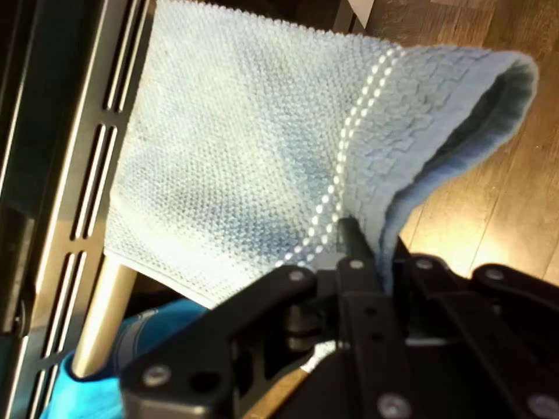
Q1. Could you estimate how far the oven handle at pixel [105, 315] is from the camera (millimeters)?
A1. Approx. 375 millimeters

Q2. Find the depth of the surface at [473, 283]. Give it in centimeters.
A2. Approx. 12.1 centimeters

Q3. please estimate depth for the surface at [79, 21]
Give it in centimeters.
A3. Approx. 32.0 centimeters

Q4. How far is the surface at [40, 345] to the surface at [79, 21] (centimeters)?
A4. Approx. 28.3 centimeters

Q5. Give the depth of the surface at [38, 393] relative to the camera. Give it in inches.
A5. Approx. 16.1 inches

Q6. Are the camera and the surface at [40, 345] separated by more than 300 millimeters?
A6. Yes

